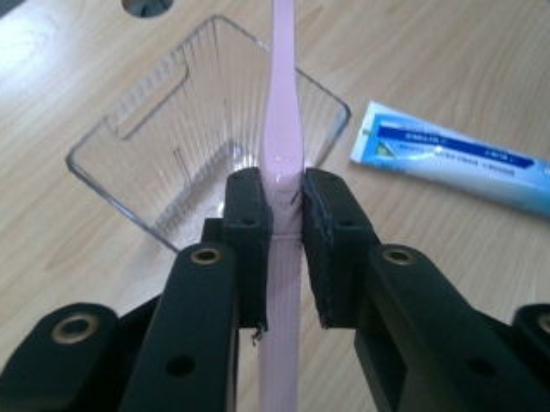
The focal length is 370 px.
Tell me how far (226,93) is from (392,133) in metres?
0.132

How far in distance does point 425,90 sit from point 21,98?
341 millimetres

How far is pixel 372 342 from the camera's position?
80 mm

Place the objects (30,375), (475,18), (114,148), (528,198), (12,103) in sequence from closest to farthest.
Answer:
(30,375)
(114,148)
(528,198)
(12,103)
(475,18)

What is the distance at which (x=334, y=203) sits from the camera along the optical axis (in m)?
0.093

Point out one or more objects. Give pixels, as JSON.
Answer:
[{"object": "clear plastic box", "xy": [153, 121]}, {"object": "pink toothbrush", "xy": [281, 129]}]

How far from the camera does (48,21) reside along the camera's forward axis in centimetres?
32.4

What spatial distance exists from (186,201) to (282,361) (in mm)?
191

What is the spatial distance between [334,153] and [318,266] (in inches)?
8.66

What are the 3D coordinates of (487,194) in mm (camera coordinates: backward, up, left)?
(-281, 8, -156)

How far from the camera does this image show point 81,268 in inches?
9.98

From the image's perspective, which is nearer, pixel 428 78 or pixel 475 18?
pixel 428 78

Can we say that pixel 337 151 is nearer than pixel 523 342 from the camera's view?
No

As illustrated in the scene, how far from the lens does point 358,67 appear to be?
33.0 centimetres

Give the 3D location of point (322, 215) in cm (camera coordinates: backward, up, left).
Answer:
(-9.1, -0.2, -1.1)

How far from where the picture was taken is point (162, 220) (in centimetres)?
26.5

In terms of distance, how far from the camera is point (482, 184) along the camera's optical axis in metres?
0.274

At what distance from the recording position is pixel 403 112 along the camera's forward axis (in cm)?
31.7
